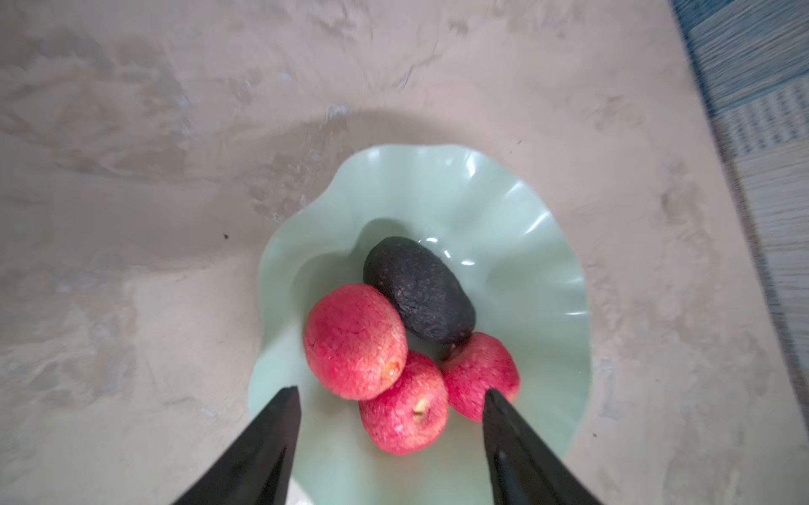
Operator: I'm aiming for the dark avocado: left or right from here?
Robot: Right, judging by the image.
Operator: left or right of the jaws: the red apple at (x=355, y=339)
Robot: Left, as far as I can tell.
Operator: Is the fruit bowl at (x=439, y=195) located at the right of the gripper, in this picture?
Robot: Yes.
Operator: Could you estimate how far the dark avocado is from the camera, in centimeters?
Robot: The camera is 18.0 cm from the dark avocado.
